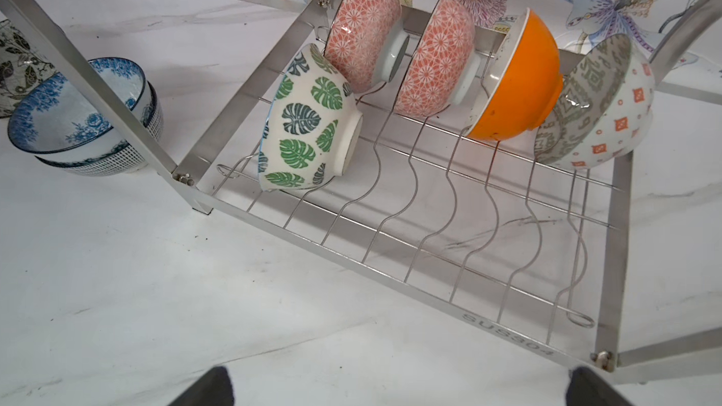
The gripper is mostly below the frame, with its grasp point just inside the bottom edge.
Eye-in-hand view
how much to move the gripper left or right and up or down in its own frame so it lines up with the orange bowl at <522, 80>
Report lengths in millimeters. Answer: Right: 96 mm and up: 43 mm
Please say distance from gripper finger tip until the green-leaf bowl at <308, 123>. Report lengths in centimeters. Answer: 19.0 cm
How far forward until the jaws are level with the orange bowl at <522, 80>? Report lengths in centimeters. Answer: 21.8 cm
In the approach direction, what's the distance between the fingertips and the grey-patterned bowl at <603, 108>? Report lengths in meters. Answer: 0.197 m
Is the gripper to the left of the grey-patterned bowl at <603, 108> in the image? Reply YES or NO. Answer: YES
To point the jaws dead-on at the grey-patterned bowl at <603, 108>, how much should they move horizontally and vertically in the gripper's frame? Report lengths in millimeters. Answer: Right: 154 mm and up: 27 mm
